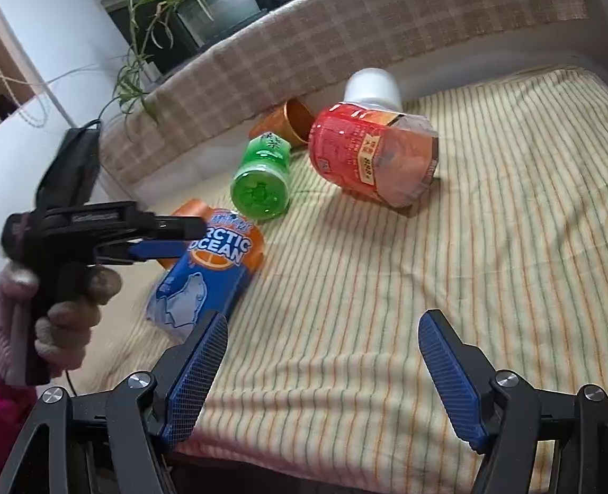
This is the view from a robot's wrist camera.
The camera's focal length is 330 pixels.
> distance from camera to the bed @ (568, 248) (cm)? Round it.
16 cm
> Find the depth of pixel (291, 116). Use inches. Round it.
17 in
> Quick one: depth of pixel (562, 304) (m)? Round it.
0.14 m
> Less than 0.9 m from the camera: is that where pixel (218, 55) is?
yes
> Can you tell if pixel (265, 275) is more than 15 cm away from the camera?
yes
